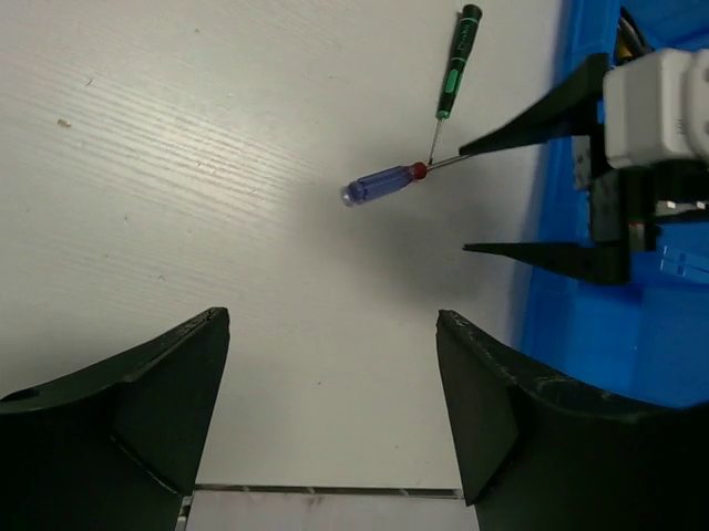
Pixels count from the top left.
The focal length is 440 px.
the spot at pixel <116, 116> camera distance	262 millimeters.
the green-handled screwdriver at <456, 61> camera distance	367 millimeters.
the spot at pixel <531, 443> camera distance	72 millimeters.
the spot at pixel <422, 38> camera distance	359 millimeters.
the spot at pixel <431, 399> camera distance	393 millimeters.
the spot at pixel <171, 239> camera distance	281 millimeters.
